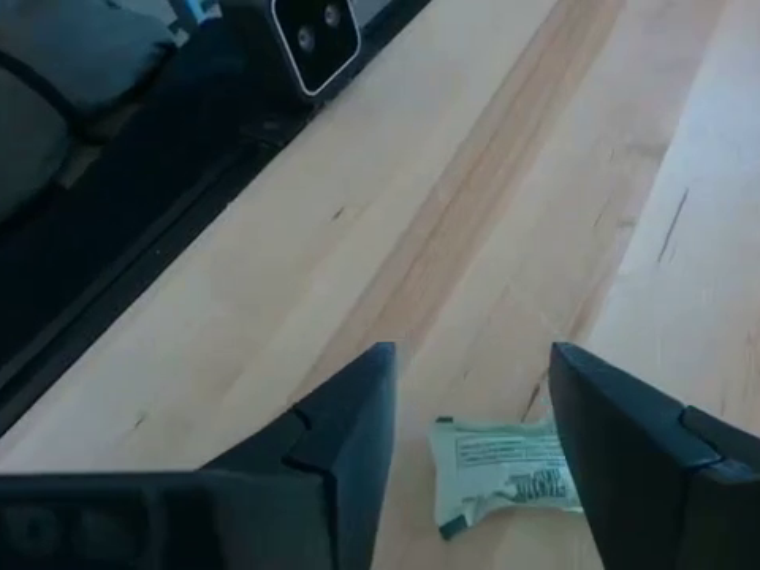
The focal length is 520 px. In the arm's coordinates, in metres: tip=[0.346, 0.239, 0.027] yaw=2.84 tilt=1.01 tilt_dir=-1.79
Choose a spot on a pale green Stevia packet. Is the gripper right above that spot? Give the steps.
Pale green Stevia packet: pixel (499, 461)
Where the gripper would land: (491, 419)
Offset right in the picture ≈ 0.001 m
Offset up in the picture ≈ -0.011 m
Picture right, in the arm's axes = (cos(yaw), sin(yaw)) = (cos(2.84), sin(2.84)) = (-0.955, 0.297)
Picture up, in the arm's axes = (-sin(yaw), cos(yaw)) = (-0.297, -0.955)
Move = offset right × picture right + offset up × picture up = 0.001 × (-0.955, 0.297) + (-0.011) × (-0.297, -0.955) = (0.002, 0.011) m
New position = tip + move = (0.346, 0.239) + (0.002, 0.011) = (0.348, 0.250) m
Distance to move = √(0.002² + 0.011²) = 0.011 m
Lined up (within 0.02 m)? 0.011 < 0.02, so yes
